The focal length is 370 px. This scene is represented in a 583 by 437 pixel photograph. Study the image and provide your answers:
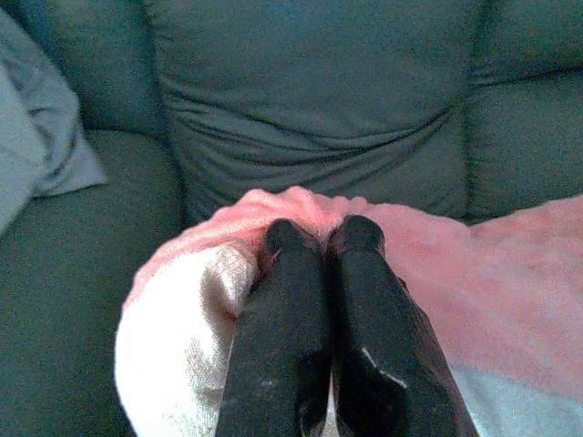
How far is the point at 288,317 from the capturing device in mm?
61

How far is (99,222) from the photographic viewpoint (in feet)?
1.462

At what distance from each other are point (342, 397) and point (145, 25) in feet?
2.001

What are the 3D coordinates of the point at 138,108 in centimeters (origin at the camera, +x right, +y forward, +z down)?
(-24.8, 58.4, -17.5)

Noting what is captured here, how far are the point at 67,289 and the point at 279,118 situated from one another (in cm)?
33.7

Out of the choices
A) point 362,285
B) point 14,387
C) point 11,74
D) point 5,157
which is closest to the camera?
point 362,285

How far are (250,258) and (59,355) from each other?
1.101 feet

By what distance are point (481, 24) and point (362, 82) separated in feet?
0.769

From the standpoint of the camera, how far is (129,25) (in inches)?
21.10

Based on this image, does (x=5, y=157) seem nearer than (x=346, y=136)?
Yes

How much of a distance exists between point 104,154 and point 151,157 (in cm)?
6.7

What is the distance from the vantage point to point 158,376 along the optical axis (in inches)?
3.09

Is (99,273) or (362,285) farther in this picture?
(99,273)

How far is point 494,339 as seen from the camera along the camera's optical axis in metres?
0.098

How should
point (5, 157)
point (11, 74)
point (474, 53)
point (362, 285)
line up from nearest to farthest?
point (362, 285), point (5, 157), point (11, 74), point (474, 53)

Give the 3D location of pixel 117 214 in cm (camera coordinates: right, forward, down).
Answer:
(-22.6, 46.9, -0.5)

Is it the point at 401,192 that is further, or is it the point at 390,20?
the point at 401,192

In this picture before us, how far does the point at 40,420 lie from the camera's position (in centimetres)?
28.8

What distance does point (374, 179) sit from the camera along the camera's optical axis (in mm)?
589

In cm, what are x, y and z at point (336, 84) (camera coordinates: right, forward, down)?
(5.9, 51.6, -18.8)

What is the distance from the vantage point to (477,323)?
0.101 metres

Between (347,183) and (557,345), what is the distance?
0.489m

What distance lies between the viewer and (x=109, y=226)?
0.450 metres
